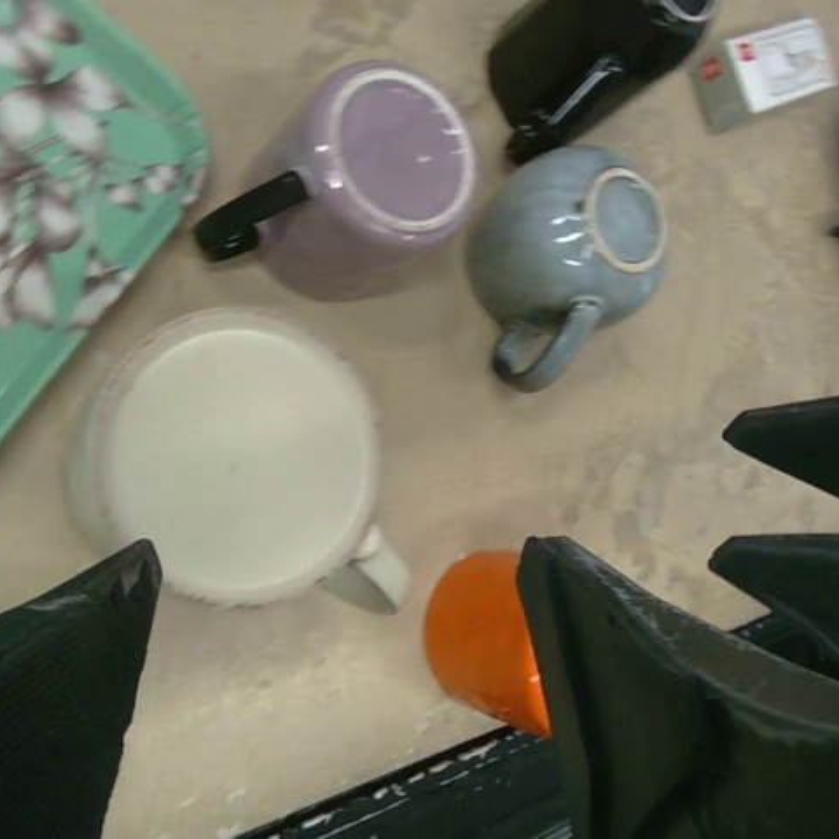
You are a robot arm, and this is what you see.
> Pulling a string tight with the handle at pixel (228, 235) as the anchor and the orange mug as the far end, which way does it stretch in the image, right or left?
Right
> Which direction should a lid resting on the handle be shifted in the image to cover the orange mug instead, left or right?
Right
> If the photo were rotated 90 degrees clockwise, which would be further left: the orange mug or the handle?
The orange mug
